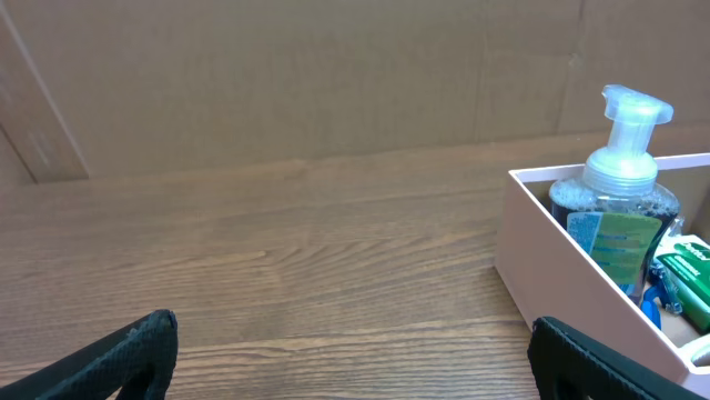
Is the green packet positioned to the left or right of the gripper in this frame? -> Right
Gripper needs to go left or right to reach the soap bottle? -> Right
